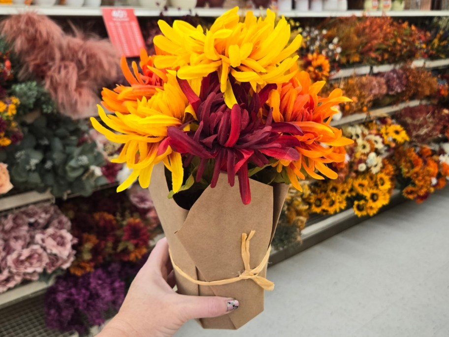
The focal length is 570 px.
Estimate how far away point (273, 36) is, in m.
0.469
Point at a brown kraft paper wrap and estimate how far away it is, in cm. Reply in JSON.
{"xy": [219, 241], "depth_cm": 55.0}
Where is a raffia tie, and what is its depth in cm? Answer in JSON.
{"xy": [243, 275], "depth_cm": 58.2}
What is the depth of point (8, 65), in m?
0.869
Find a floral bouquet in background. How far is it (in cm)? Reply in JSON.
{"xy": [221, 148], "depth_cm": 47.5}
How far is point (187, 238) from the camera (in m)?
0.540
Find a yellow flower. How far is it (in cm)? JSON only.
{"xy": [229, 51], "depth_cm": 46.0}
